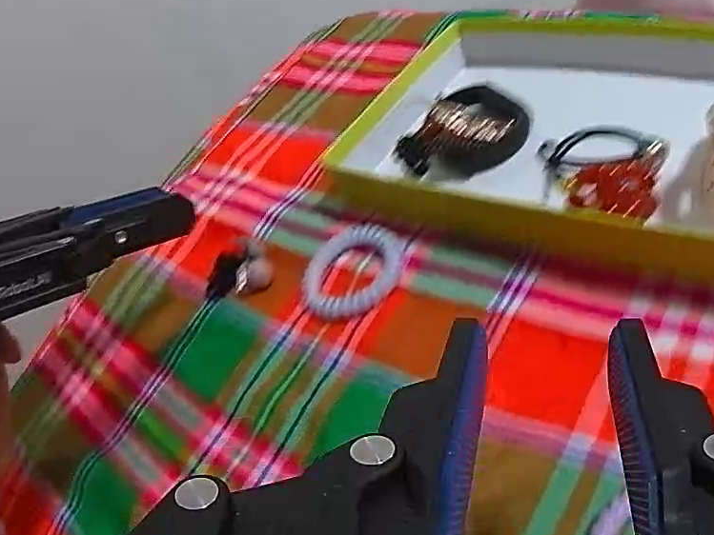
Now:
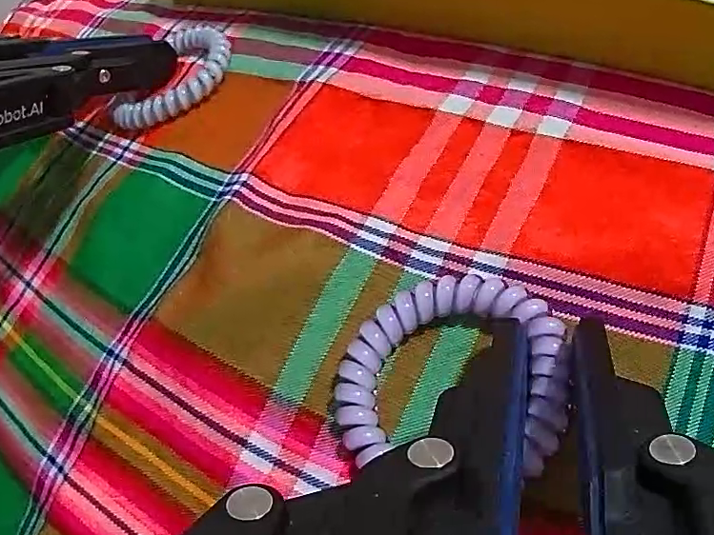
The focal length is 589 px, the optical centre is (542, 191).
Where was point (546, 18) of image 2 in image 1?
[692, 262]
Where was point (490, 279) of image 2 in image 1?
hidden
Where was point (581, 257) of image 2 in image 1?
out of view
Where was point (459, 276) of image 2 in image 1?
hidden
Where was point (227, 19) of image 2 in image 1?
[407, 234]
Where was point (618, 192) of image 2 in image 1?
out of view
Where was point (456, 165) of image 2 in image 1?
hidden
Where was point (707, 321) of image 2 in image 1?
out of view
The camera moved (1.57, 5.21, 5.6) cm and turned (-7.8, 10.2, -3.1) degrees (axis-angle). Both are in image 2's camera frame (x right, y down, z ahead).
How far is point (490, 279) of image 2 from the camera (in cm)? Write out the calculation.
In image 1: hidden, so can't triangulate
Estimated depth ≈ 13.4 cm
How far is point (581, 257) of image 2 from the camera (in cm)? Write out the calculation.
In image 1: out of view, so can't triangulate
Estimated depth ≈ 14.0 cm
